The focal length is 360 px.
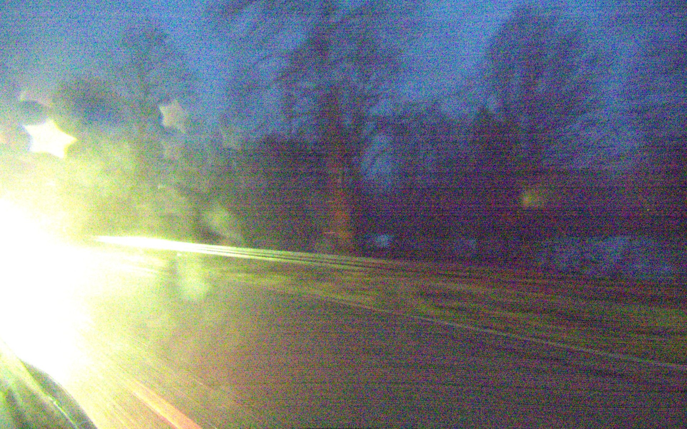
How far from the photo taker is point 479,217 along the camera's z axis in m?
50.7

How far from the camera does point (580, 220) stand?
1189 inches

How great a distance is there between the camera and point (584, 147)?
103 ft

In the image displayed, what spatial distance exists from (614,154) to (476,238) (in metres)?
20.5

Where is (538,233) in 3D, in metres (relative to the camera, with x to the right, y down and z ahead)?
(18.12, 1.76, 32.28)

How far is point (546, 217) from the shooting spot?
104 ft

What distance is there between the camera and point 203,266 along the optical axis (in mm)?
11222

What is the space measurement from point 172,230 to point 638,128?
6867 cm

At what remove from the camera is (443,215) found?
174 ft

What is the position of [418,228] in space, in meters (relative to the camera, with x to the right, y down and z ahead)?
(9.49, 1.74, 42.30)

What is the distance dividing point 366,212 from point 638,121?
36867 millimetres

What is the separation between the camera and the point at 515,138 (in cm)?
3265

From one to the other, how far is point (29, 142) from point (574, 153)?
61.5 metres

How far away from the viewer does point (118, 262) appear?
13.8 metres

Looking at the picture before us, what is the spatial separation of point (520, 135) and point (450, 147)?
25.4 meters

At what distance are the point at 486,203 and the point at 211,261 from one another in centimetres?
3673

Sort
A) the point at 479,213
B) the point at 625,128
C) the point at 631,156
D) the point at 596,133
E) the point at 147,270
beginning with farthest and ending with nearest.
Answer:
the point at 479,213
the point at 631,156
the point at 596,133
the point at 625,128
the point at 147,270

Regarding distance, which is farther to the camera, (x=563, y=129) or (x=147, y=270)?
(x=563, y=129)

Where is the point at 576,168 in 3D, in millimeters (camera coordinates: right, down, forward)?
(22762, -4137, 34013)

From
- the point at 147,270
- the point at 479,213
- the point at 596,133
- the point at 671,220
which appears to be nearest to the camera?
the point at 147,270

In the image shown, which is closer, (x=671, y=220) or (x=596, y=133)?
(x=596, y=133)

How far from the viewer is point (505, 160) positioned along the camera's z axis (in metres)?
34.1

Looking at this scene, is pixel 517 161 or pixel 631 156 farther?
pixel 631 156
